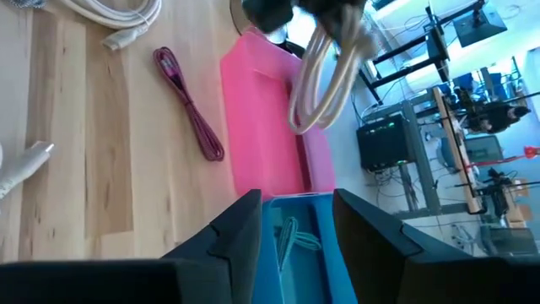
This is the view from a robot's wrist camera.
Approach-axis distance from fingertips to the shallow pink plastic bin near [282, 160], please. In millimeters, please.
367mm
